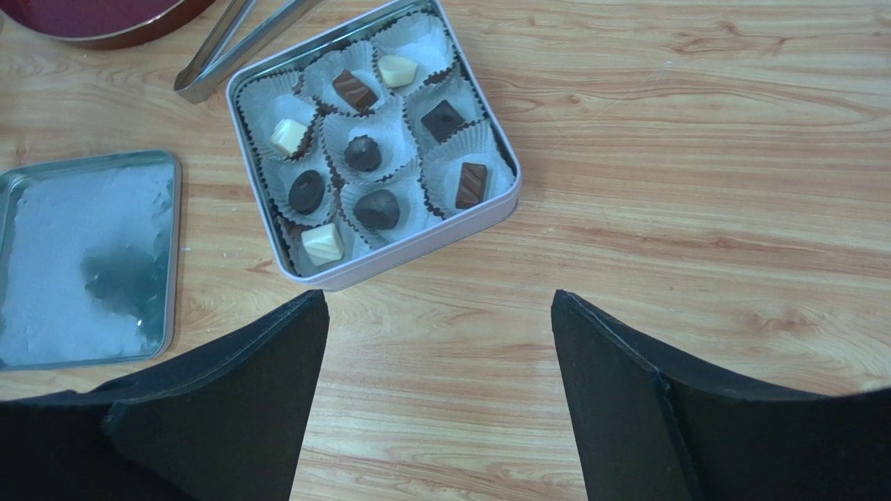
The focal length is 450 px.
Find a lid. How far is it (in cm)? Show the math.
Location: (88, 207)
Endpoints: (90, 157), (90, 364)
Span in the image = 364 - 157 = 207 px
True span ≈ 19.0 cm
Depth = focal length · true span / span in the image = 450 · 19.0 / 207 = 41.3 cm
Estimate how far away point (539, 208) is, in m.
0.36
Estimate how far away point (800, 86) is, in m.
0.35
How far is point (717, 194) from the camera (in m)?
0.34
